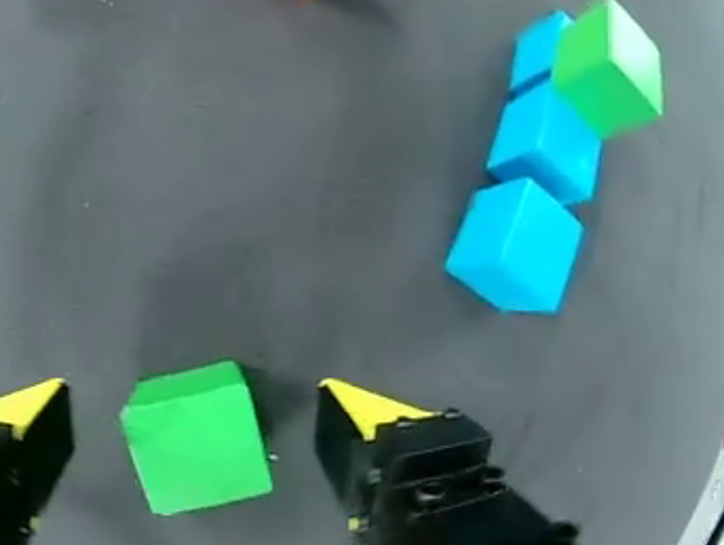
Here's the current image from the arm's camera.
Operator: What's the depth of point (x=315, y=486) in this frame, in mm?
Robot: Maybe 133 mm.
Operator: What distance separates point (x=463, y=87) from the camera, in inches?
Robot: 6.0 in or so.
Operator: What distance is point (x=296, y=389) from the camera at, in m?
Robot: 0.130 m.
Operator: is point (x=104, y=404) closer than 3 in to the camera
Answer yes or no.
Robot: no
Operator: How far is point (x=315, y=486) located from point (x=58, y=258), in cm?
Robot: My estimate is 10.7 cm.
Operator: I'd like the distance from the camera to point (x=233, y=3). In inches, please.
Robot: Its depth is about 4.9 in.
